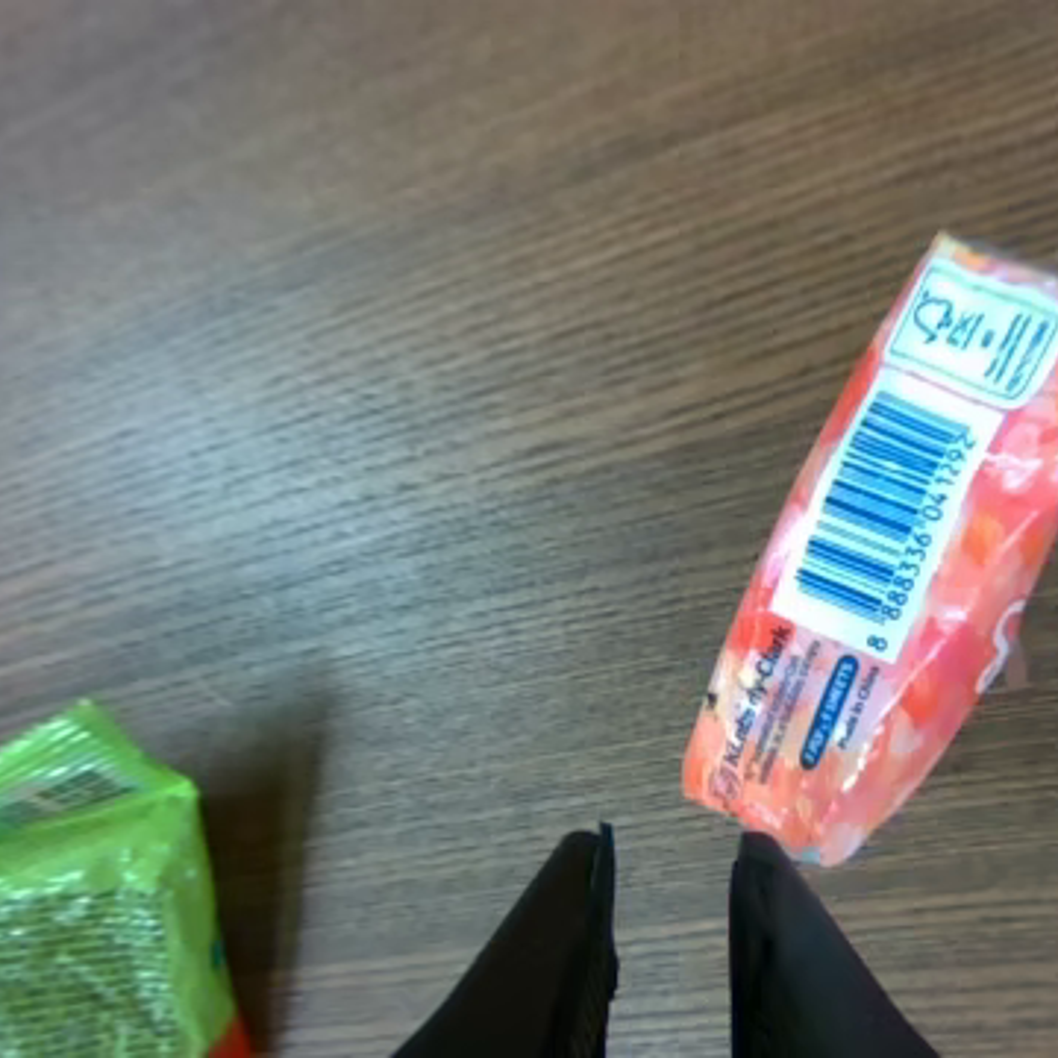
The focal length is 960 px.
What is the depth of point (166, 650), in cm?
20.1
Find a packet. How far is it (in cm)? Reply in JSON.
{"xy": [962, 456], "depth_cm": 10.4}
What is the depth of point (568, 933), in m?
0.070
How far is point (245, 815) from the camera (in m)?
0.196
